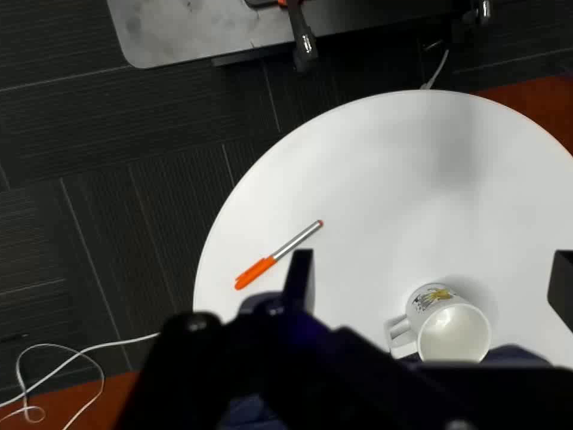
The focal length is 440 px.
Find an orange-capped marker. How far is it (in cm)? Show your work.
Location: (261, 266)
Endpoints: (234, 286), (321, 221)
Apparent size = √((321 - 234)² + (286 - 221)²) = 109 px
True size ≈ 14.2 cm
Distance = focal length × true size / apparent size = 440 × 14.2 / 109 = 57.3 cm
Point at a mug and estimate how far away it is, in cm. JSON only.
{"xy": [441, 330], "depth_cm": 58.2}
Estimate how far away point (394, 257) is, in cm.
59.2
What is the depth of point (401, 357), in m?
0.596
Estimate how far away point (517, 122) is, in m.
0.566
